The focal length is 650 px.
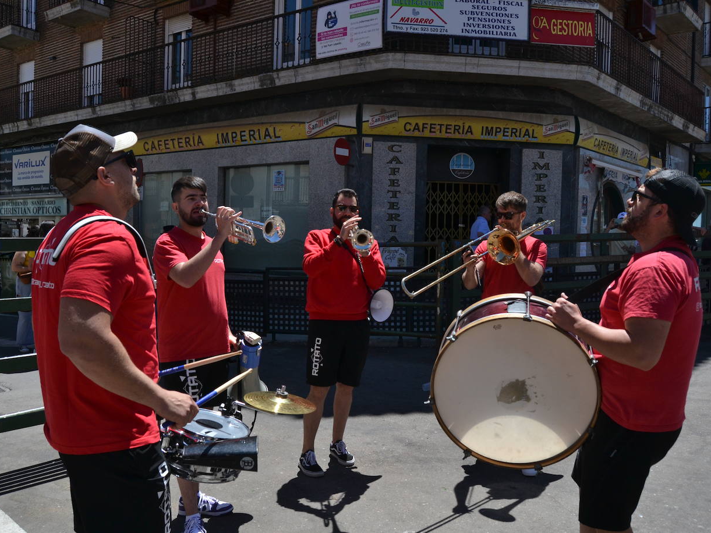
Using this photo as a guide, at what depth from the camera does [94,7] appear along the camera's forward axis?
18.7 m

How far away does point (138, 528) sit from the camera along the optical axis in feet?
6.75

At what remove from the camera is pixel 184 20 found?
16848 millimetres

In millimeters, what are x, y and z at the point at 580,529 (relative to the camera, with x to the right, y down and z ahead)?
(923, 1077, 2664)

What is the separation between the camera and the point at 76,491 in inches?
81.7

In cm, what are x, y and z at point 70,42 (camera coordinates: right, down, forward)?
(-883, -695, 2038)

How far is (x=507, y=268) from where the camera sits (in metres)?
4.67

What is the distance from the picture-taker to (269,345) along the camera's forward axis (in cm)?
977

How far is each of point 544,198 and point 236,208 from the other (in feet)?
22.8

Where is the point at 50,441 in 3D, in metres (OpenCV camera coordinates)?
(-1.00, 0.58, 2.16)

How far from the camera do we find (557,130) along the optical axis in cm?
1352

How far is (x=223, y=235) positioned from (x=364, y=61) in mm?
9542

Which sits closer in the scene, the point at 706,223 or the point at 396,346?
the point at 396,346

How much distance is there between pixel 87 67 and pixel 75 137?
1861 centimetres

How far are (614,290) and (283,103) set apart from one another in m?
12.3

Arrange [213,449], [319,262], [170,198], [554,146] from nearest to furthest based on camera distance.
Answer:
[213,449]
[319,262]
[554,146]
[170,198]

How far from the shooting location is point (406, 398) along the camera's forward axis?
21.8ft

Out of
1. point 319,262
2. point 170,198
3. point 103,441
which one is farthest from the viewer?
point 170,198

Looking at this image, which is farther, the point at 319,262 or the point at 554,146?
the point at 554,146

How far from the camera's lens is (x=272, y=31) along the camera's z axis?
1420 centimetres

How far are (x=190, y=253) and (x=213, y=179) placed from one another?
1221 cm

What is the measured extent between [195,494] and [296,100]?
11351 millimetres

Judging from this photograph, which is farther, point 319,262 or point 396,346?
point 396,346
